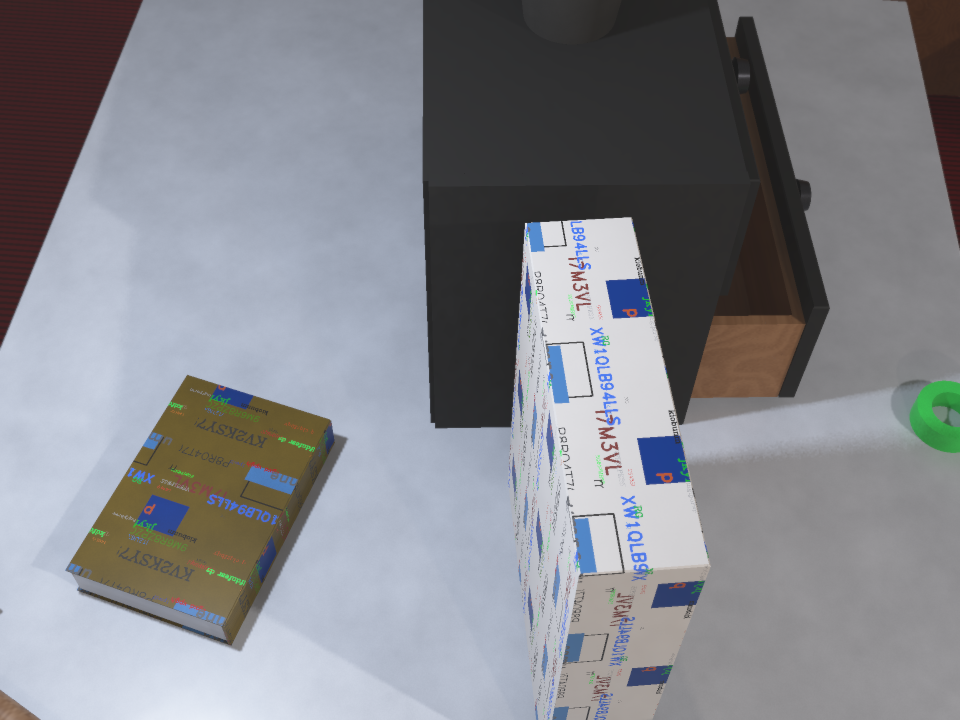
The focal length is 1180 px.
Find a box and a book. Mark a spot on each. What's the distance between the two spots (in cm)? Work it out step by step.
Box: pixel (598, 479), depth ~ 55.0 cm
Book: pixel (204, 509), depth ~ 81.6 cm
Gap in the image plane ~ 25.1 cm
Depth gap = 81.6 - 55.0 = 26.6 cm
Total distance = sqrt(gap in the image plane**2 + depth gap**2) = sqrt(25.1**2 + 26.6**2) = 36.6 cm
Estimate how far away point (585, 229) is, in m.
0.64
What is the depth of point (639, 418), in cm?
57.1
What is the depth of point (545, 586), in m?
0.66
